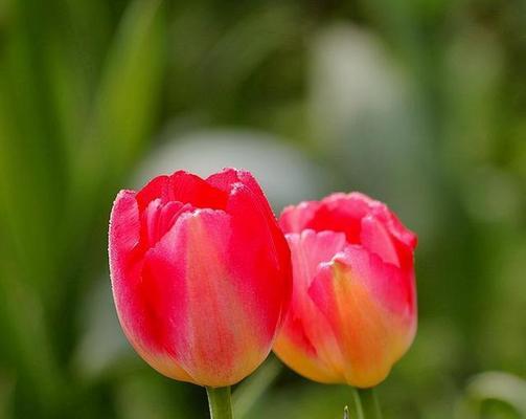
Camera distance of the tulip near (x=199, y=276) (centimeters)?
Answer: 55 cm
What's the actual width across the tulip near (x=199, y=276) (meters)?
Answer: 0.05 m
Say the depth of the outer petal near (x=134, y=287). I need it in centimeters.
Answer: 56 cm
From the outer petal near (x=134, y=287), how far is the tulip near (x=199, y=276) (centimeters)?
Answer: 2 cm
